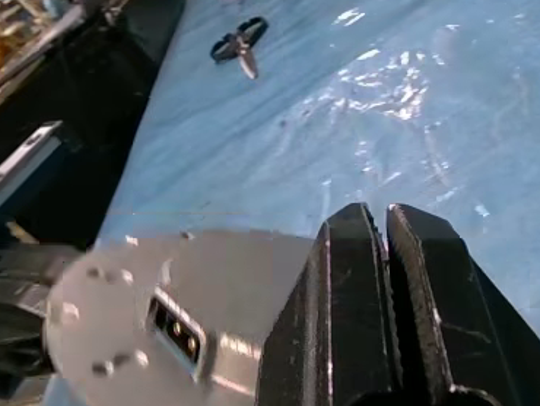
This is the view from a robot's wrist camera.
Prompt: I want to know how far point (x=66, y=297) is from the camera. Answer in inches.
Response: 5.0 in.

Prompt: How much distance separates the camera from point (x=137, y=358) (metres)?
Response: 0.106 m.

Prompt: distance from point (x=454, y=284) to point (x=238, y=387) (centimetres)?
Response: 4.2 cm.

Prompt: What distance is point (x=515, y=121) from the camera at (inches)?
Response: 9.4 in.

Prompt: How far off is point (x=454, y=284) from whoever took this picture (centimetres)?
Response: 7.1 cm.

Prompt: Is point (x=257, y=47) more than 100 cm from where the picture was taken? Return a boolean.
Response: False

